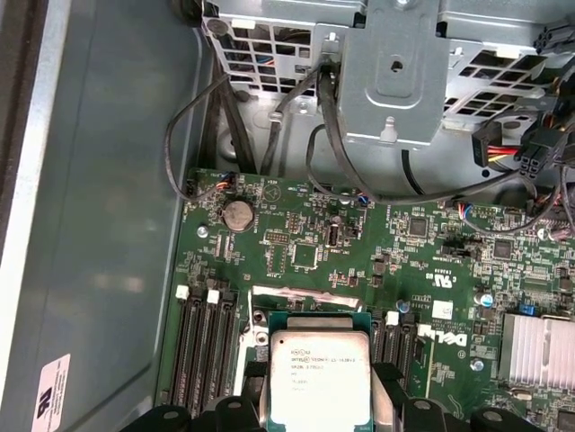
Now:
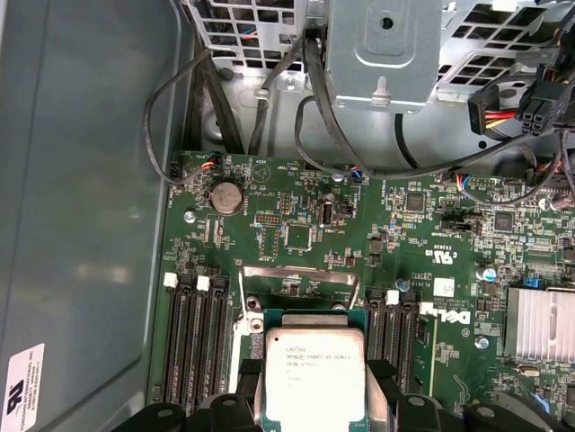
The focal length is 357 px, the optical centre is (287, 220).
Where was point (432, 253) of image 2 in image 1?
[432, 276]
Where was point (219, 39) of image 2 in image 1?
[238, 66]
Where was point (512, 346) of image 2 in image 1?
[506, 369]
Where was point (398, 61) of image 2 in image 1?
[406, 103]
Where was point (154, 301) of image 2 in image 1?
[165, 311]
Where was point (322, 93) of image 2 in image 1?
[334, 127]
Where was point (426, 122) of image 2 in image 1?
[432, 150]
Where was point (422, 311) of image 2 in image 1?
[420, 333]
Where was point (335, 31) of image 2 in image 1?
[348, 73]
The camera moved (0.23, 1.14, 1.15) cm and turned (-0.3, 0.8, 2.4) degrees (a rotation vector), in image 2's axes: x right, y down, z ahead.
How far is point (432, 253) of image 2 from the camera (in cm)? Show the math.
Same point in image 1: (432, 276)
Lens distortion: small
With the camera's turn undone = (432, 276) rotated by (0.3, -0.8, -2.4) degrees = (428, 268)
Parallax in y = 268 − 253 = 15 px
Pixels from centre = 268 − 220 = 48 px
Depth = (focal length × move down − pixels from centre × move ahead) ÷ parallax = (357 × 1.14 − 48 × 1.15) ÷ 15 = (406.98 − 55.2) ÷ 15 = 351.78 ÷ 15 = 23.5 cm
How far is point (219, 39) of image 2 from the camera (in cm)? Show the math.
Same point in image 1: (238, 66)
Lens distortion: small
With the camera's turn undone = (238, 66) rotated by (0.3, -0.8, -2.4) degrees = (226, 66)
Parallax in y = 66 − 39 = 27 px
Pixels from centre = 66 − 220 = -154 px
Depth = (focal length × move down − pixels from centre × move ahead) ÷ parallax = (357 × 1.14 − (-154) × 1.15) ÷ 27 = (406.98 − (-177.1)) ÷ 27 = 584.08 ÷ 27 = 21.6 cm
